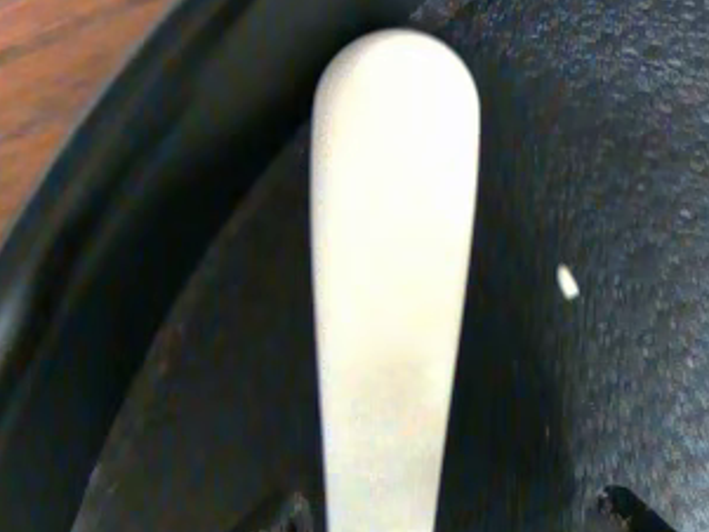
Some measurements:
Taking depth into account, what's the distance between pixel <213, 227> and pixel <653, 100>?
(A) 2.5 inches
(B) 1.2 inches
A
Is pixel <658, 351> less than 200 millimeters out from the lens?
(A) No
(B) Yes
B
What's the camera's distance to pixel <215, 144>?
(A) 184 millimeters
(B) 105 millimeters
B
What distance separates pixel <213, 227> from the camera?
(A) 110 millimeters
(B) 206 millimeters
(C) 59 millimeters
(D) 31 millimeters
A
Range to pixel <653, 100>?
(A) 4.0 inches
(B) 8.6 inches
A
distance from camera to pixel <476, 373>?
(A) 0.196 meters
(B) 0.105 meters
B
